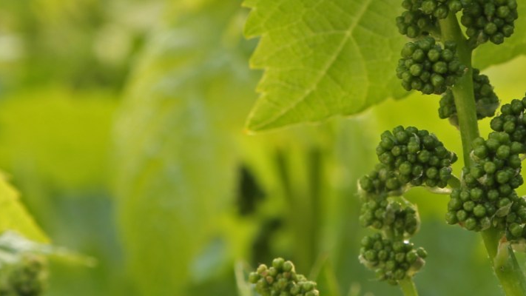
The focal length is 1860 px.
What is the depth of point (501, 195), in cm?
30.8
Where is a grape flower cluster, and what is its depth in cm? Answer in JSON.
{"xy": [395, 209], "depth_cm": 32.6}
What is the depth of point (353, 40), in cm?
34.2
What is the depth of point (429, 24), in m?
0.315
